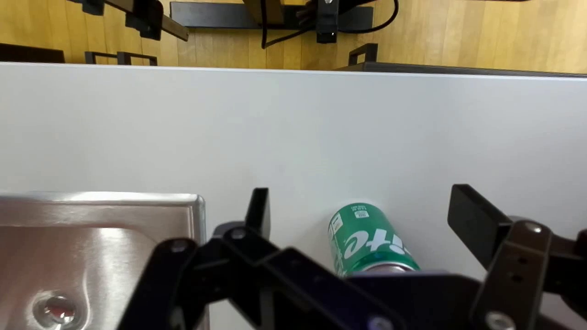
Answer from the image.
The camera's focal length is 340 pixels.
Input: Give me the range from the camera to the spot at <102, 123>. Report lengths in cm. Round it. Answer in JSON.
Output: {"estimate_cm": 29}
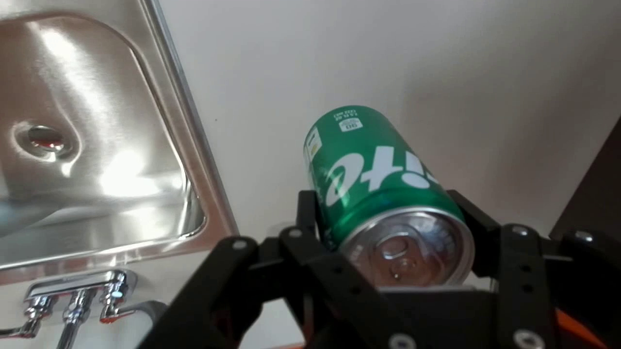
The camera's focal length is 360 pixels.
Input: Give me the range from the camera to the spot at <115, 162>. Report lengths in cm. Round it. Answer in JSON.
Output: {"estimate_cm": 42}
